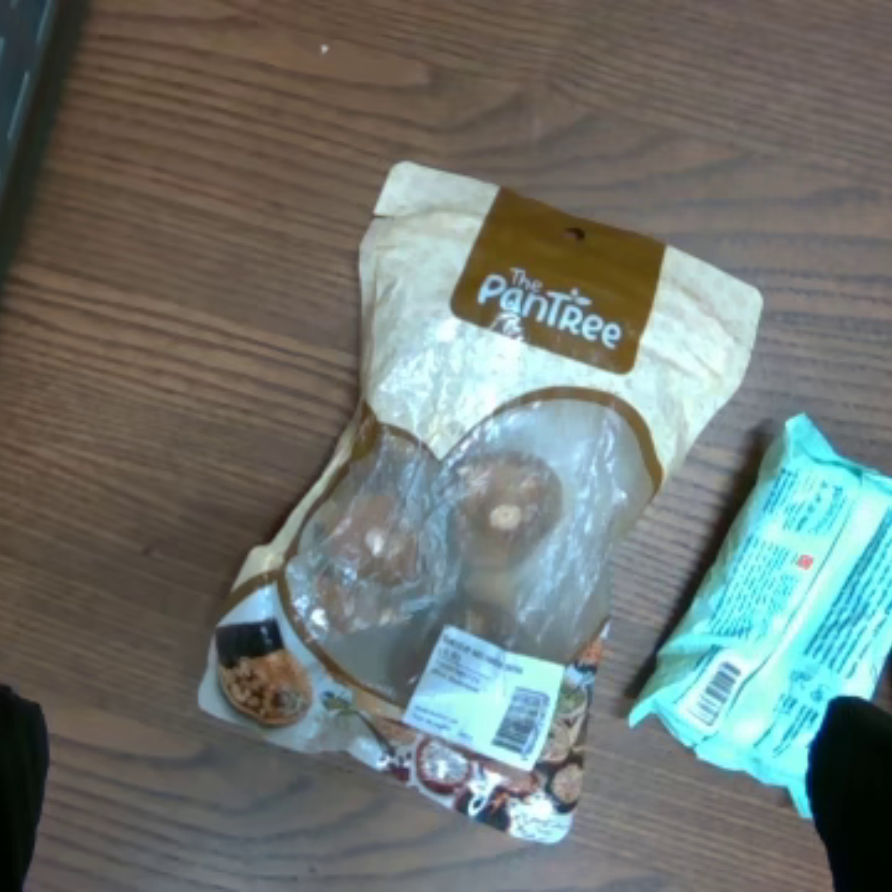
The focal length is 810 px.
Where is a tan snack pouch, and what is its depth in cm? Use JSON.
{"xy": [556, 335], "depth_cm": 28.6}
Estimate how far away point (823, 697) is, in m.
0.28
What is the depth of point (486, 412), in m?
0.29
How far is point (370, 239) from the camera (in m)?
0.31
